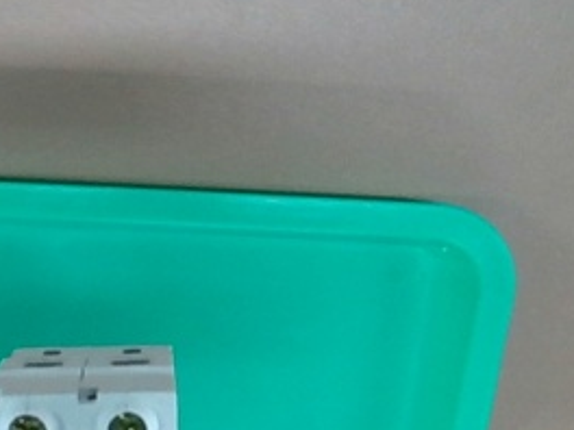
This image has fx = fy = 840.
Query: How far is the point at 538,183 away from the point at 125,285? Report lengths in centimeters.
Result: 18.0
Query: Estimate depth: the point at 96,333. Report lengths in centimeters.
Result: 36.8
Query: depth from camera for the point at 538,183
Report lengths in centimeters.
Result: 37.9
Query: Let me know the depth of the point at 125,285. Report lengths in centimeters.
Result: 36.4
Query: Say the depth of the point at 396,153. Report lengths in centimeters.
Result: 36.7
